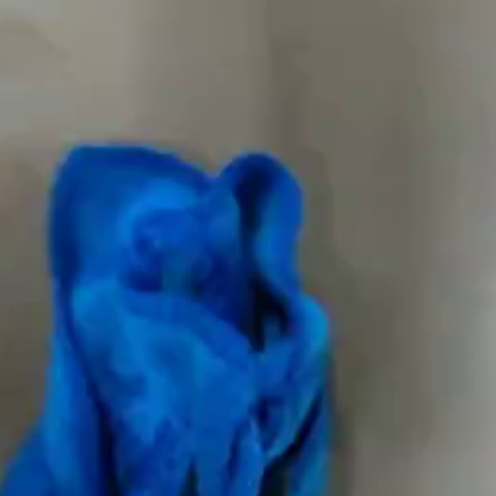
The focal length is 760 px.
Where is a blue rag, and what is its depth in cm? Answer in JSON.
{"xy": [190, 348], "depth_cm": 14.3}
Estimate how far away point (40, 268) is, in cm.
18.2
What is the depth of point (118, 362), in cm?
14.8
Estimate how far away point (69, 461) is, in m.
0.147
